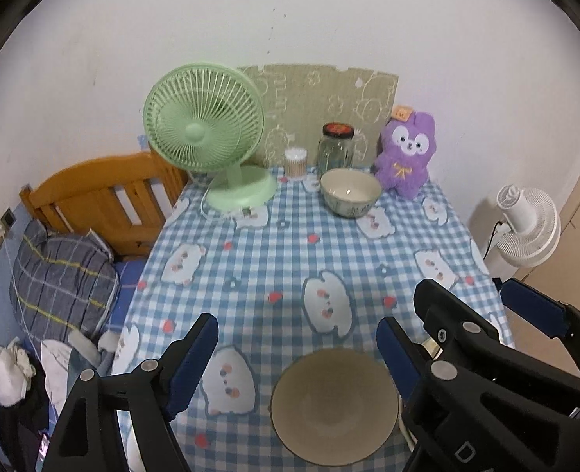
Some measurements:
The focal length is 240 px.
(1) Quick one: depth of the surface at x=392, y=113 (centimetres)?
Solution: About 49.0 centimetres
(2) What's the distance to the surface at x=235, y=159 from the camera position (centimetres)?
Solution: About 41.6 centimetres
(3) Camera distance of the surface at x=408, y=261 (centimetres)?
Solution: About 40.8 centimetres
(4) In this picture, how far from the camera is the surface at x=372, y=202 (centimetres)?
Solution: About 43.3 centimetres
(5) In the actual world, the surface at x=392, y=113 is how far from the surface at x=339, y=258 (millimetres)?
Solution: About 380 millimetres
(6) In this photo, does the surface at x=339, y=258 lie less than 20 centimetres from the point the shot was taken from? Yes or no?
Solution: No
